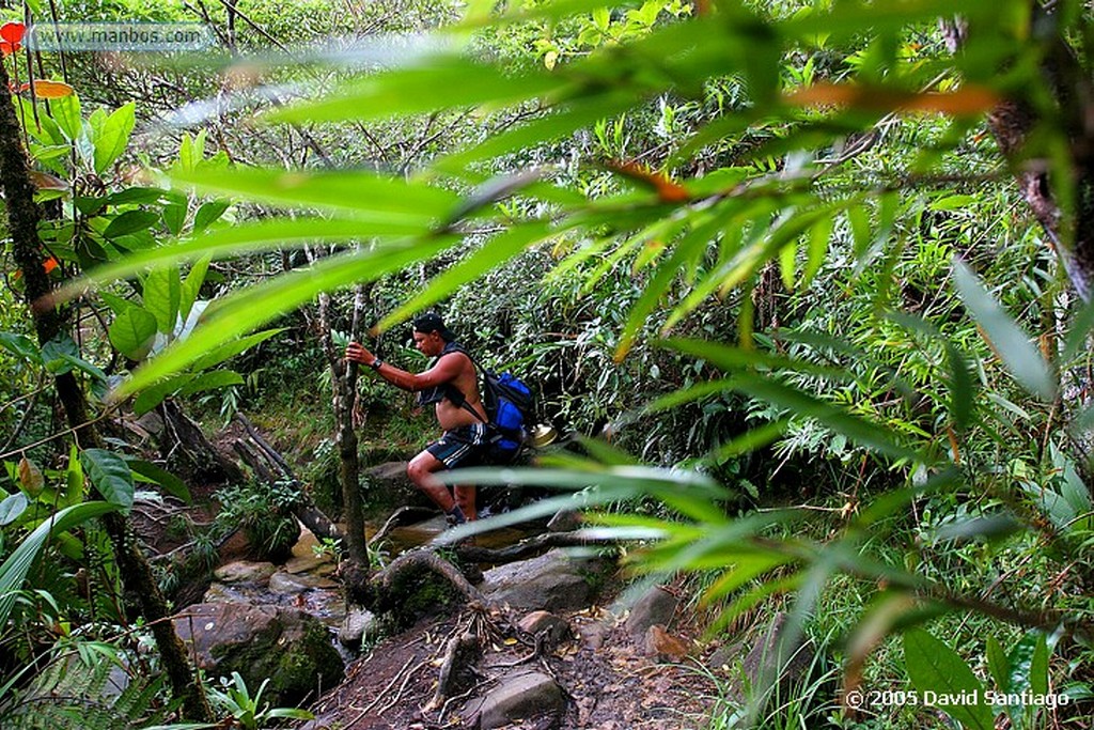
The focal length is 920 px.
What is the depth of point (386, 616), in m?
4.94
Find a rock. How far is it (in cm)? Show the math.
Pixel: (262, 647)
Edge pixels: (174, 621), (343, 673)
Size in the image = √((343 − 174)² + (673 − 621)²) = 177 px
Actual size ≈ 88.4 cm
Depth = focal length × actual size ÷ size in the image = 920 × 88.4 ÷ 177 = 459.5 cm
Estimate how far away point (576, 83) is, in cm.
99.5
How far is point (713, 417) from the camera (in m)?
4.58
